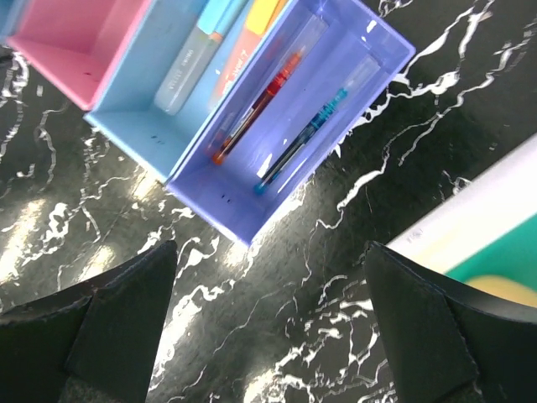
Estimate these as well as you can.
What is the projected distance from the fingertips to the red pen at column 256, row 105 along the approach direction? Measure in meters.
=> 0.155 m
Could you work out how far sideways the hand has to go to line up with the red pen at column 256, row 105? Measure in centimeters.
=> 1.0 cm left
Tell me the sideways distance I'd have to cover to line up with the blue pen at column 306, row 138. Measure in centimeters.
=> 3.1 cm right
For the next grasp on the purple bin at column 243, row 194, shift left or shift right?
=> Left
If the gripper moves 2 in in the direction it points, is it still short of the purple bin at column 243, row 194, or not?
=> Yes
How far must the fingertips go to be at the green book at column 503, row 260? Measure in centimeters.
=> 23.3 cm
